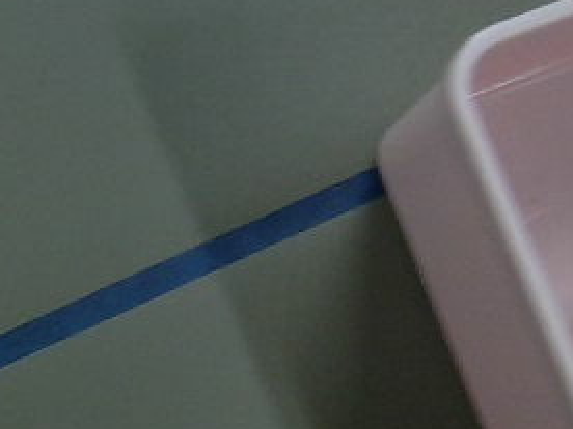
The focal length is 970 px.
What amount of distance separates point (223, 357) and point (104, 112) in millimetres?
88

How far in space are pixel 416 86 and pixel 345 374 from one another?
0.10 m

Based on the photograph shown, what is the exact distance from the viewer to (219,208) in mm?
313

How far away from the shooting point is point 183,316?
1.013 feet

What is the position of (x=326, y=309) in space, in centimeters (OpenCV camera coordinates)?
(1.3, 3.1, 31.6)

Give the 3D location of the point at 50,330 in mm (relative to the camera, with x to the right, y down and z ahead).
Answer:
(-75, 37, 302)

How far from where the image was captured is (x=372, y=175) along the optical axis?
321mm

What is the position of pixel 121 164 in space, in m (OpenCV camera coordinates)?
(-0.053, -0.016, 0.309)

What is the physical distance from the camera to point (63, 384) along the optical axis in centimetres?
30.1

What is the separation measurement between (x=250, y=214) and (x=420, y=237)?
0.176 feet

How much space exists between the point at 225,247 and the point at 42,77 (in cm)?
8.0

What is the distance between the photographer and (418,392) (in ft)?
1.05

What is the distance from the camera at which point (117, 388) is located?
0.30 meters

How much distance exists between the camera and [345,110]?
323mm

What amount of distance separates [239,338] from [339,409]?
0.130 feet

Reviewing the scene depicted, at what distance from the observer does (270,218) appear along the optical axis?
31.5cm

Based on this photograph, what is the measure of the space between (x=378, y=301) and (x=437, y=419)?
4.3 cm

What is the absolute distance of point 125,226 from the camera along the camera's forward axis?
12.12 inches
